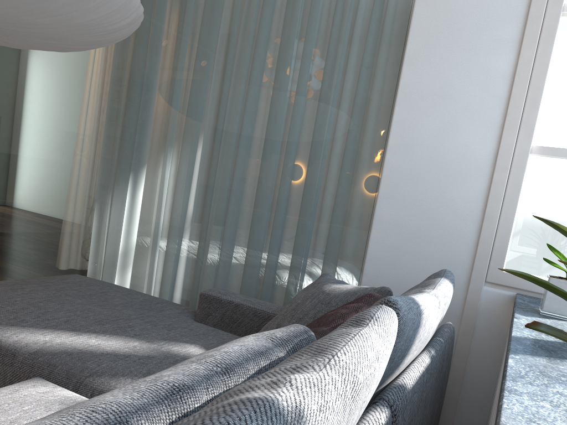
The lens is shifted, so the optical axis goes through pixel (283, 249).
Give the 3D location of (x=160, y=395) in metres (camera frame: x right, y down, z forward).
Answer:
(-0.14, 0.17, 0.57)

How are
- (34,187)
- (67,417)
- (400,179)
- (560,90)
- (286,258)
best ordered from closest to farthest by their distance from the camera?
1. (67,417)
2. (400,179)
3. (286,258)
4. (34,187)
5. (560,90)

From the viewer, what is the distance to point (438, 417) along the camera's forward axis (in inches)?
70.9

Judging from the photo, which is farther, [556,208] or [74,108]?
[556,208]

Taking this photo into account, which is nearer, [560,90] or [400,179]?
[400,179]

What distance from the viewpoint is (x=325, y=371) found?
1.94 feet

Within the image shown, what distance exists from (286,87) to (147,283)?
1.32 metres

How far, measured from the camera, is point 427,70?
6.74ft

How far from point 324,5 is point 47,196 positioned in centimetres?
206

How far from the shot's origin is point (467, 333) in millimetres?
2010

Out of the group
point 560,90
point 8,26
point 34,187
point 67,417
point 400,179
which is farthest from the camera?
point 560,90

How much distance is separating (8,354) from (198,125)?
1.48 m

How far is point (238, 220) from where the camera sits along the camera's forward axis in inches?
98.1

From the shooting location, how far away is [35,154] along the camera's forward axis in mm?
3148

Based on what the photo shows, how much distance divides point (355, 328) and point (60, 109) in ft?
9.44

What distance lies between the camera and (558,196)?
2585 centimetres

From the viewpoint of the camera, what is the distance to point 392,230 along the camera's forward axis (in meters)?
2.14

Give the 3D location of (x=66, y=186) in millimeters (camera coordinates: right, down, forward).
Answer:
(-1342, -391, 3031)

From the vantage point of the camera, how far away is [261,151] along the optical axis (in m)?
2.42

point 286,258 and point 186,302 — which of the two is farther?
point 186,302

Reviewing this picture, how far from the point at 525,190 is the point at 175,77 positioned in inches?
1076

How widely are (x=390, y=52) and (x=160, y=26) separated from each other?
131 centimetres

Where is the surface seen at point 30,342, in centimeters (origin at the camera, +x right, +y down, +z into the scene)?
(-83, 30, 160)
